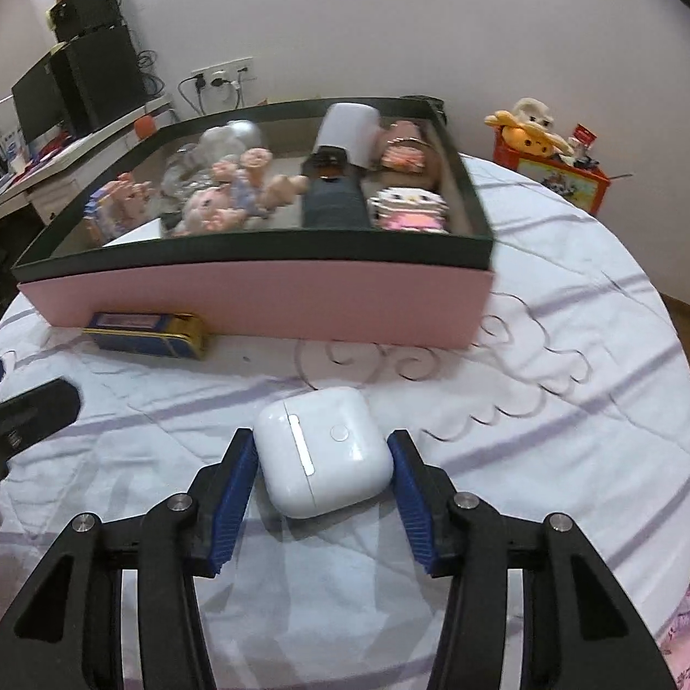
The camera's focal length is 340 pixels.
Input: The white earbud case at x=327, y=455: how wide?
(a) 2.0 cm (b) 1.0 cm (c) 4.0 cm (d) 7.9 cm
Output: (c) 4.0 cm
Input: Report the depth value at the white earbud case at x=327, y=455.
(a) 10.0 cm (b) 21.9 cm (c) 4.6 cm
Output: (a) 10.0 cm
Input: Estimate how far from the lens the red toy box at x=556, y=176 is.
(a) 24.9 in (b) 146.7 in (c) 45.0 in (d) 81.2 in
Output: (a) 24.9 in
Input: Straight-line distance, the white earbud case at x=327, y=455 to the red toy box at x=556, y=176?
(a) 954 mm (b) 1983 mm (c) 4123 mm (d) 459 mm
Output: (a) 954 mm
